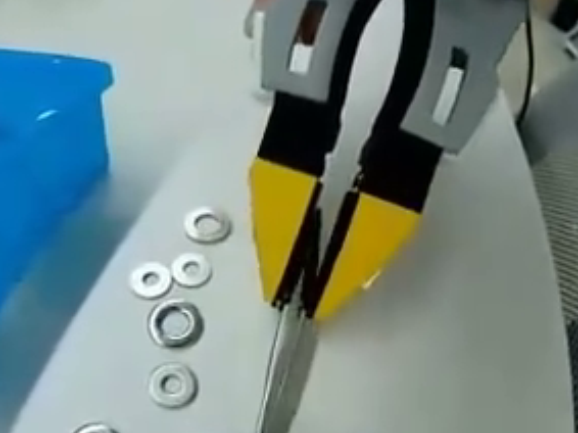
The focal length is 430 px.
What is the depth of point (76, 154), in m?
0.164
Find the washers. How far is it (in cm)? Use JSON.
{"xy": [178, 321], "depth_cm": 15.2}
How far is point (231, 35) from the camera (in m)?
0.312
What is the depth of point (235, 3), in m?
0.367
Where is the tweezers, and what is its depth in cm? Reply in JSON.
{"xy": [280, 356], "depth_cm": 14.9}
